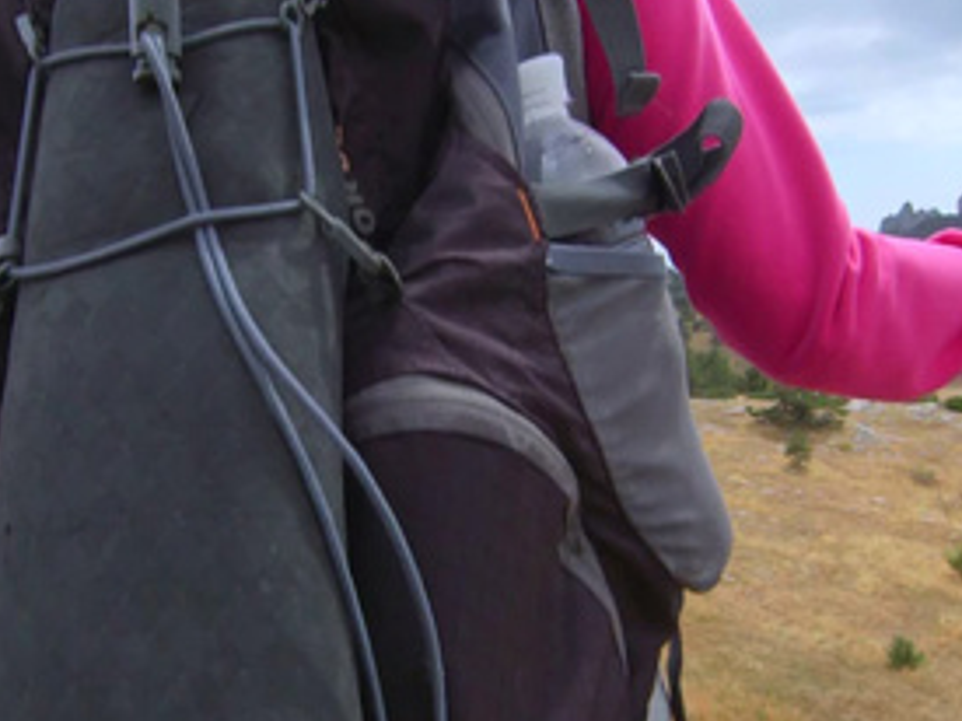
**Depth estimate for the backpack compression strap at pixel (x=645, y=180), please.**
621 millimeters

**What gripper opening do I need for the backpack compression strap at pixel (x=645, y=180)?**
28 millimeters

